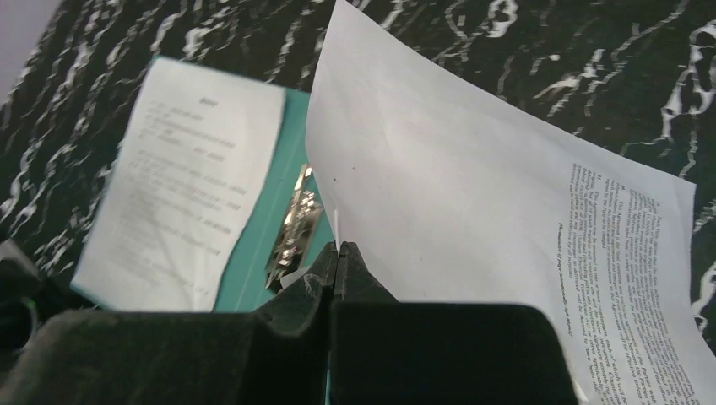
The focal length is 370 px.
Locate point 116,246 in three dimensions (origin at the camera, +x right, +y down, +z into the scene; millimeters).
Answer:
(-290, 48, 435)

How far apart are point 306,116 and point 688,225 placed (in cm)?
33.8

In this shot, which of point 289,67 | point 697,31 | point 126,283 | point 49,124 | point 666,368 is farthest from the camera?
point 49,124

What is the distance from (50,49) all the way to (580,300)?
720mm

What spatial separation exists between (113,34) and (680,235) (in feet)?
2.155

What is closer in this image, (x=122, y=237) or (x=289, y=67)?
(x=289, y=67)

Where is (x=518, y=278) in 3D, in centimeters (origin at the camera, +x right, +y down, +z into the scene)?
(11.7, 5.3, 26.8)

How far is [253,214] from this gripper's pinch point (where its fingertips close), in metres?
0.256

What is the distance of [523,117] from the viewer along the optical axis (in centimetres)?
31.5

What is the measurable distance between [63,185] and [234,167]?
0.265 m

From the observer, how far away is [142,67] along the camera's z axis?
460 millimetres

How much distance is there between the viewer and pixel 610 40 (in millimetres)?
304

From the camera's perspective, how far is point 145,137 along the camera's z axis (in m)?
0.443

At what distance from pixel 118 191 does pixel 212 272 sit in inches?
6.83

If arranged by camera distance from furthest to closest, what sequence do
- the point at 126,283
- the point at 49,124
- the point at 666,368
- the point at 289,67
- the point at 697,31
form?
the point at 49,124 > the point at 126,283 > the point at 289,67 > the point at 697,31 > the point at 666,368

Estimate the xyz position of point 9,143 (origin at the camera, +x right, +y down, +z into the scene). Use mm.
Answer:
(-501, -90, 520)

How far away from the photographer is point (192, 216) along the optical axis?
16.00 inches

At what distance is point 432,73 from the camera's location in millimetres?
337

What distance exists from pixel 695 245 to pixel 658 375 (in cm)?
10.0

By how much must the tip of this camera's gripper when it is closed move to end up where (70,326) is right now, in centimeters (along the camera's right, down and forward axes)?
(-1.8, -0.7, -11.7)

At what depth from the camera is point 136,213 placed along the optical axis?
43.2 cm

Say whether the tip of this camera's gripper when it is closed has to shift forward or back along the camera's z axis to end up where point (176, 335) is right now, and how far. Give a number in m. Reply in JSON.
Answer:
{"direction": "back", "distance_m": 0.118}

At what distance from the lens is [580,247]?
0.280 m

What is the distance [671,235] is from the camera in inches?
10.68

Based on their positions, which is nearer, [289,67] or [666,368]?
[666,368]

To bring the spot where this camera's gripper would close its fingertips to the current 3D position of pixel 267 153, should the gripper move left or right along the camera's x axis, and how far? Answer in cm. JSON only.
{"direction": "left", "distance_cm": 8.9}
